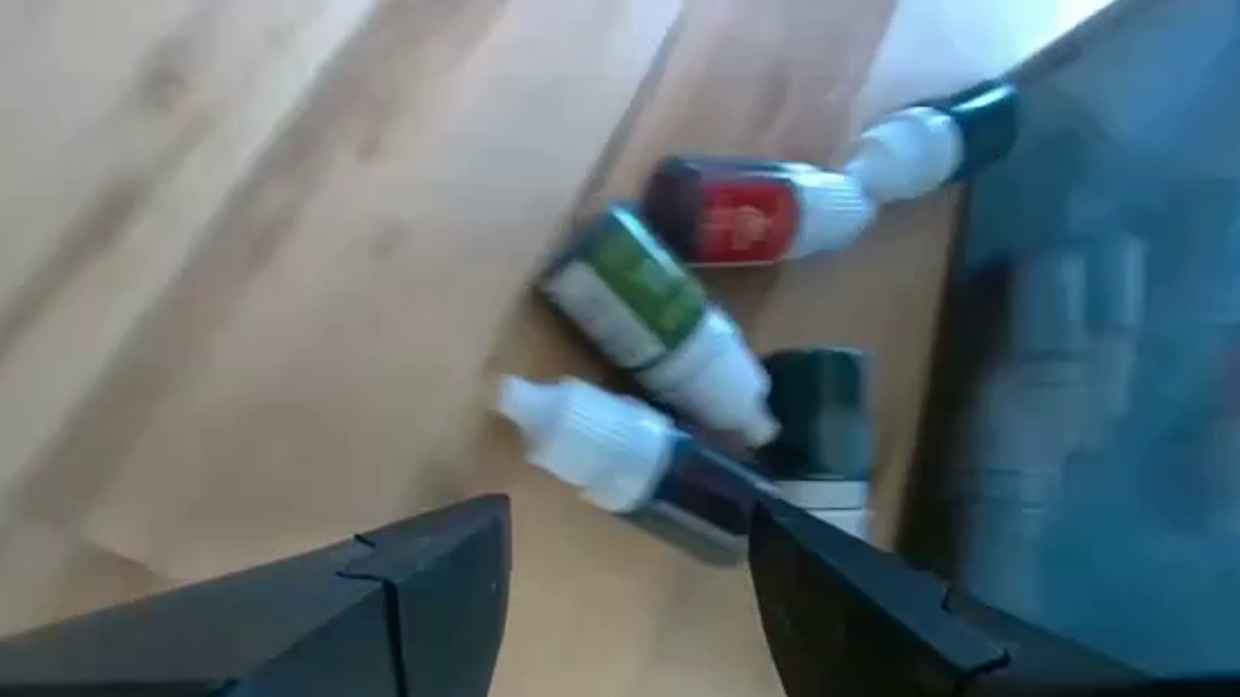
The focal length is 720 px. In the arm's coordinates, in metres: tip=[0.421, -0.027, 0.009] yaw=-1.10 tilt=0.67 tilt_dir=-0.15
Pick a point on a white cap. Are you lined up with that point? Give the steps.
White cap: at (624, 455)
Spot straight below the gripper: (633, 522)
Error right in the picture ≈ -0.003 m
Error up in the picture ≈ 0.010 m
Picture right, in the arm's axes = (cos(yaw), sin(yaw)) = (cos(-1.10), sin(-1.10)) = (0.454, -0.891)
Picture up, in the arm's axes = (-sin(yaw), cos(yaw)) = (0.891, 0.454)
Move = error right * picture right + error up * picture up = -0.003 * (0.454, -0.891) + 0.010 * (0.891, 0.454) = (0.008, 0.007) m
New position = tip + move = (0.421, -0.027) + (0.008, 0.007) = (0.429, -0.020) m
Distance to move = sqrt(0.008^2 + 0.007^2) = 0.011 m
Lined up (within 0.02 m)? 0.011 < 0.02, so yes
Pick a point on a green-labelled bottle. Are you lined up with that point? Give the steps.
Green-labelled bottle: at (653, 312)
Spot straight below the gripper: (633, 522)
Error right in the picture ≈ 0.001 m
Error up in the picture ≈ 0.032 m
Picture right, in the arm's axes = (cos(yaw), sin(yaw)) = (cos(-1.10), sin(-1.10)) = (0.454, -0.891)
Picture up, in the arm's axes = (-sin(yaw), cos(yaw)) = (0.891, 0.454)
Move = error right * picture right + error up * picture up = 0.001 * (0.454, -0.891) + 0.032 * (0.891, 0.454) = (0.029, 0.014) m
New position = tip + move = (0.421, -0.027) + (0.029, 0.014) = (0.450, -0.013) m
Distance to move = sqrt(0.029^2 + 0.014^2) = 0.032 m
Lined up (within 0.02 m)? 0.032 >= 0.02, so no
